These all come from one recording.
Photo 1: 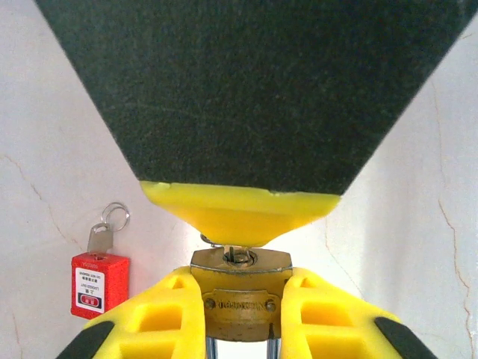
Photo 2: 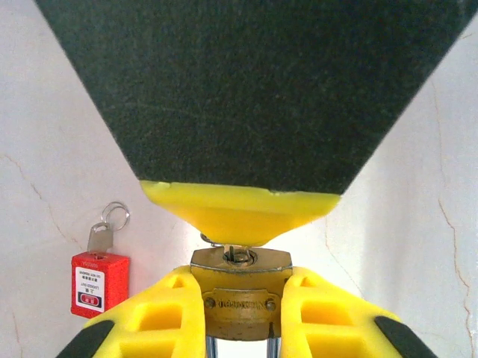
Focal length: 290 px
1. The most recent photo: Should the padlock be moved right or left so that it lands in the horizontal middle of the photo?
Right
